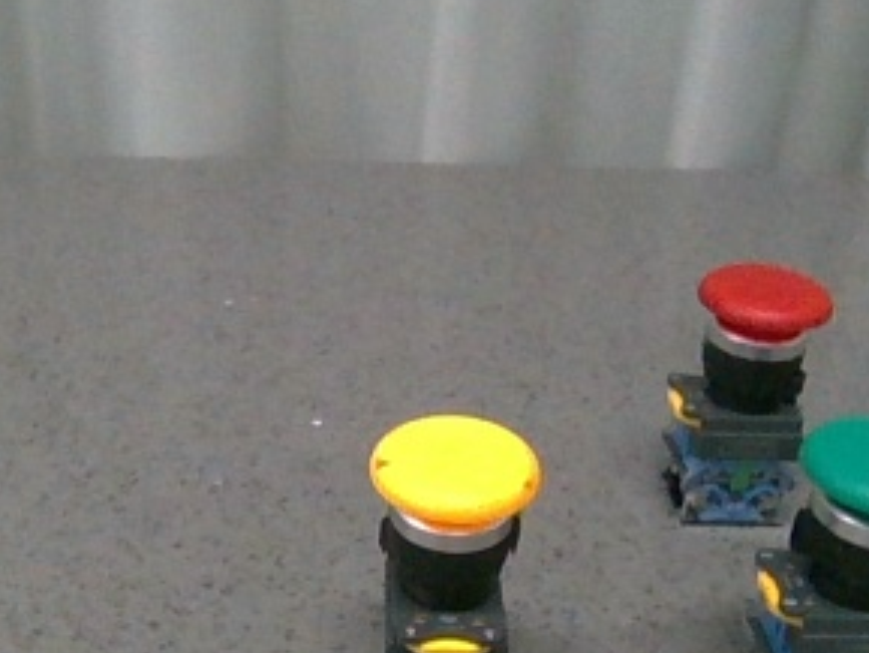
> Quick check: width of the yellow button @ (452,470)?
~3.7 cm.
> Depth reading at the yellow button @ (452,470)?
~26.9 cm.
